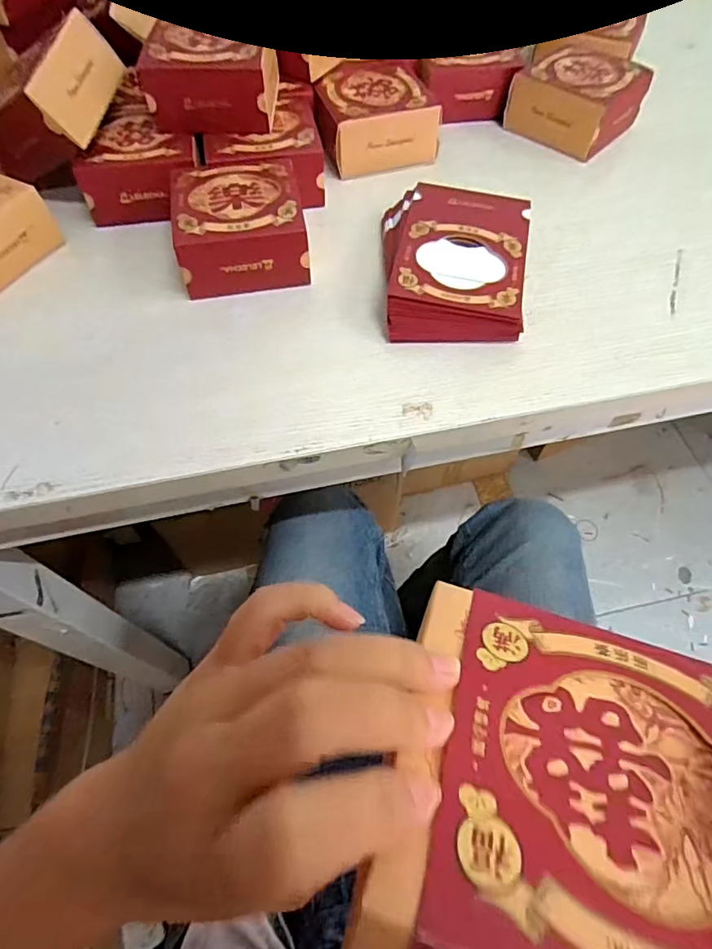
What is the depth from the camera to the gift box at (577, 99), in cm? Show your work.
Edges: (517, 72), (634, 122)
True size parallel to the image plane ≈ 13.4 cm
Apparent size = √((634 - 517)² + (122 - 72)²) = 127 px
Focal length ≈ 520 px
Depth = focal length · true size / apparent size = 520 · 13.4 / 127 = 54.9 cm
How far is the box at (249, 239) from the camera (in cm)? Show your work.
Edges: (170, 232), (307, 232)
True size parallel to the image plane ≈ 11.4 cm
Apparent size = 307 - 170 = 137 px
Depth = focal length · true size / apparent size = 520 · 11.4 / 137 = 43.3 cm
